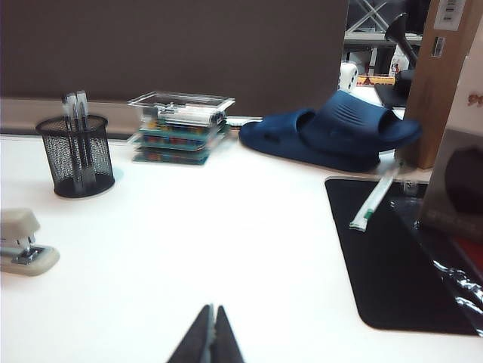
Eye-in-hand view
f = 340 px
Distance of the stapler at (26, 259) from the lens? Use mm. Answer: 350 mm
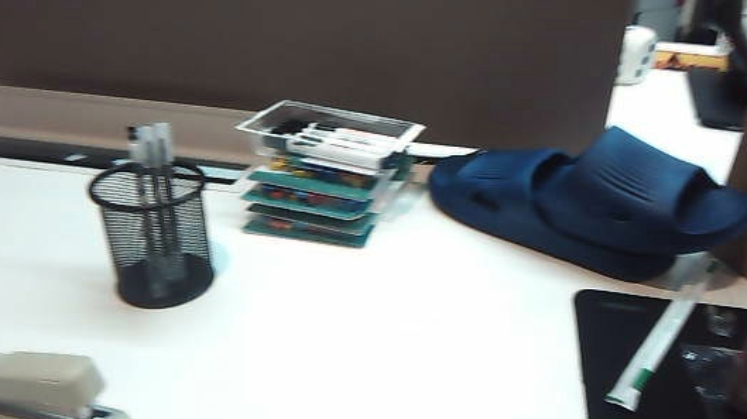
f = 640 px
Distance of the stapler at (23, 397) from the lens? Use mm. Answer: 401 mm
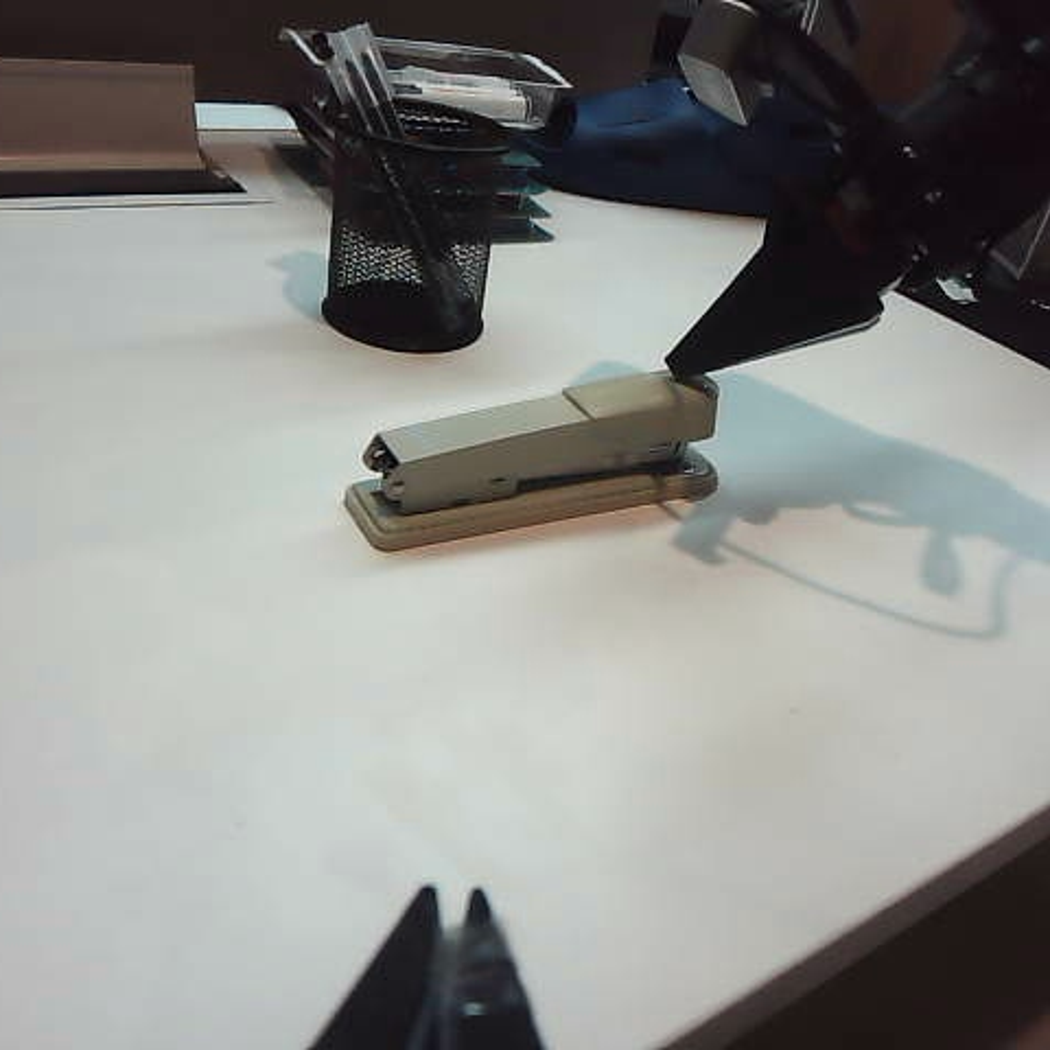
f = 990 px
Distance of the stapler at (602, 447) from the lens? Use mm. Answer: 391 mm
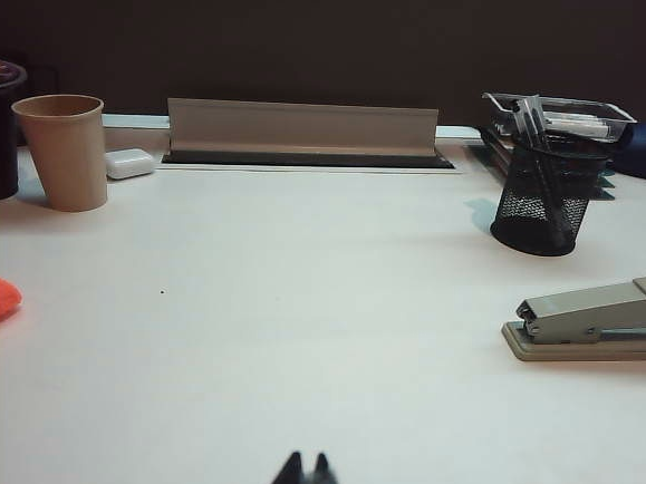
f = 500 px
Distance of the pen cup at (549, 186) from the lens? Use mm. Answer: 463 mm
